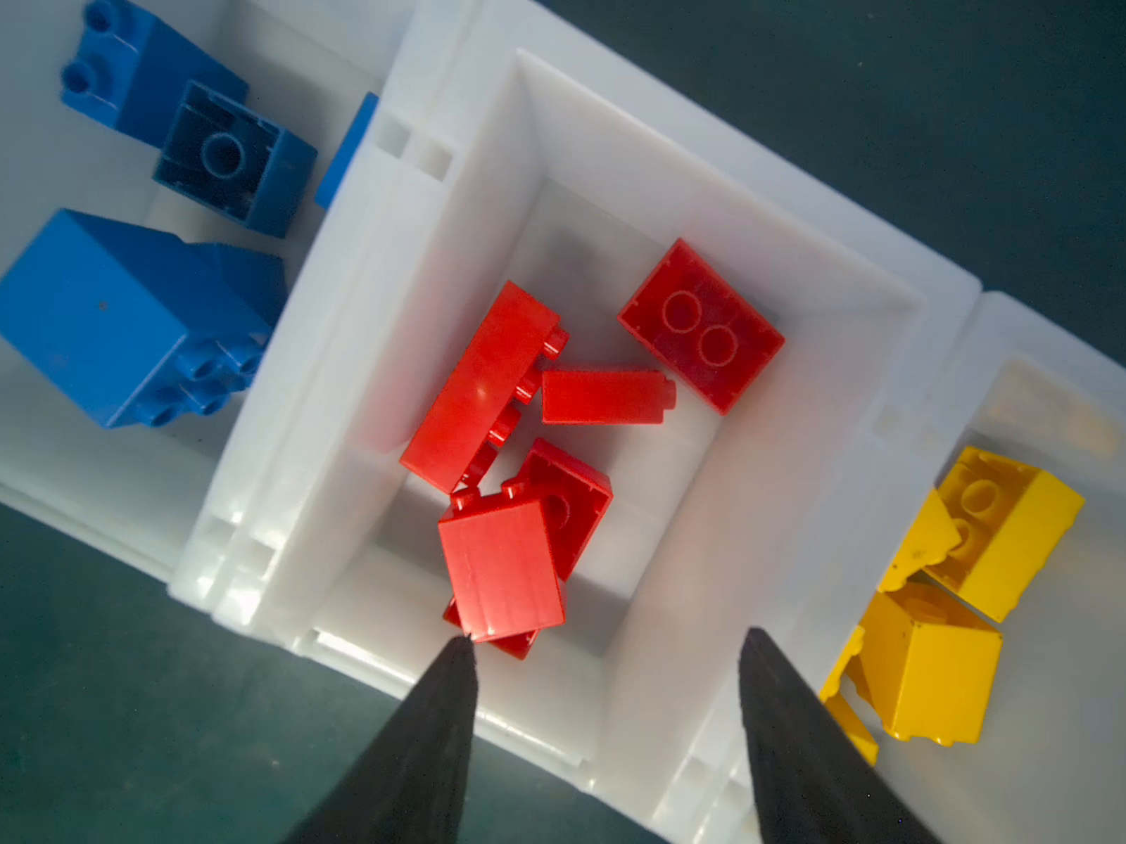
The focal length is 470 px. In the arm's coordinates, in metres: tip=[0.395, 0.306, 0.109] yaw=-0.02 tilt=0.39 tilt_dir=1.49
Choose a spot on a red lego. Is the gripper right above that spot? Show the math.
Red lego: at (686, 314)
Where the gripper would land: (585, 540)
Error right in the image ≈ 0.034 m
Error up in the image ≈ 0.070 m
Image right, in the arm's axes = (cos(yaw), sin(yaw)) = (cos(-0.02), sin(-0.02)) = (1.000, -0.020)
Image up, in the arm's axes = (-sin(yaw), cos(yaw)) = (0.020, 1.000)
Move = error right × image right + error up × image up = 0.034 × (1.000, -0.020) + 0.070 × (0.020, 1.000) = (0.035, 0.069) m
Target = tip + move = (0.395, 0.306) + (0.035, 0.069) = (0.430, 0.375) m
Length of the move = √(0.035² + 0.069²) = 0.077 m
Lined up (within 0.02 m)? 0.077 ≥ 0.02, so no
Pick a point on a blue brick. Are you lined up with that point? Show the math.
Blue brick: at (236, 162)
Where the gripper would land: (585, 540)
Error right in the image ≈ -0.114 m
Error up in the image ≈ 0.117 m
Image right, in the arm's axes = (cos(yaw), sin(yaw)) = (cos(-0.02), sin(-0.02)) = (1.000, -0.020)
Image up, in the arm's axes = (-sin(yaw), cos(yaw)) = (0.020, 1.000)
Move = error right × image right + error up × image up = -0.114 × (1.000, -0.020) + 0.117 × (0.020, 1.000) = (-0.112, 0.119) m
Target = tip + move = (0.395, 0.306) + (-0.112, 0.119) = (0.283, 0.425) m
Length of the move = √((-0.112)² + 0.119²) = 0.163 m
Lined up (within 0.02 m)? 0.163 ≥ 0.02, so no
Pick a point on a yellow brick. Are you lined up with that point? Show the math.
Yellow brick: at (1010, 505)
Where the gripper would land: (585, 540)
Error right in the image ≈ 0.143 m
Error up in the image ≈ 0.010 m
Image right, in the arm's axes = (cos(yaw), sin(yaw)) = (cos(-0.02), sin(-0.02)) = (1.000, -0.020)
Image up, in the arm's axes = (-sin(yaw), cos(yaw)) = (0.020, 1.000)
Move = error right × image right + error up × image up = 0.143 × (1.000, -0.020) + 0.010 × (0.020, 1.000) = (0.143, 0.007) m
Target = tip + move = (0.395, 0.306) + (0.143, 0.007) = (0.538, 0.313) m
Length of the move = √(0.143² + 0.007²) = 0.143 m
Lined up (within 0.02 m)? 0.143 ≥ 0.02, so no
